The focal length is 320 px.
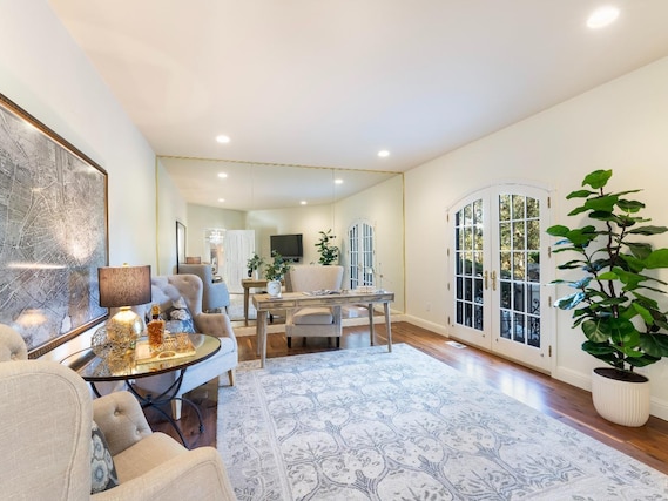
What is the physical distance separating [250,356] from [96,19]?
10.9 feet

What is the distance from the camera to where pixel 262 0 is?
177 cm

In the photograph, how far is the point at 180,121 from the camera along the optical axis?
3.34 m

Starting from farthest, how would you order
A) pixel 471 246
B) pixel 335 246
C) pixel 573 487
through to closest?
pixel 335 246
pixel 471 246
pixel 573 487

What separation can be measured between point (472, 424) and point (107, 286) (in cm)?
263

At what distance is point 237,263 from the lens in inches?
193

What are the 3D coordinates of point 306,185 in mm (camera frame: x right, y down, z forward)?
(-453, -1073, 5354)

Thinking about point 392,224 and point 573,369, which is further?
point 392,224

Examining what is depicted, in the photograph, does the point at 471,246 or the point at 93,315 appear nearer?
the point at 93,315

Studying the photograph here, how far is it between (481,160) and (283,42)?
2903mm

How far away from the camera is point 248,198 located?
506 centimetres

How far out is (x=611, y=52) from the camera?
2.32 metres

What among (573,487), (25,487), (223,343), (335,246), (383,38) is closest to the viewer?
(25,487)

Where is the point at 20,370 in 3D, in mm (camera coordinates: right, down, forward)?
(-611, 233, 620)

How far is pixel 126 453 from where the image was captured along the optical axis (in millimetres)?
1252

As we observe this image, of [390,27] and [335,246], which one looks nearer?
[390,27]

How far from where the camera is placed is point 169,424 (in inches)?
93.9

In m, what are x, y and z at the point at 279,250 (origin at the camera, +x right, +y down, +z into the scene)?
(-0.87, 0.00, 5.14)

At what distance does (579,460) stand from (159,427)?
2.77 m

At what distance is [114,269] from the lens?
1979mm

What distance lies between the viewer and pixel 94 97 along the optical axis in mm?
2340

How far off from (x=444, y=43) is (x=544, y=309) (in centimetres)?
271

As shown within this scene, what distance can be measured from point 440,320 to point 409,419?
8.67ft
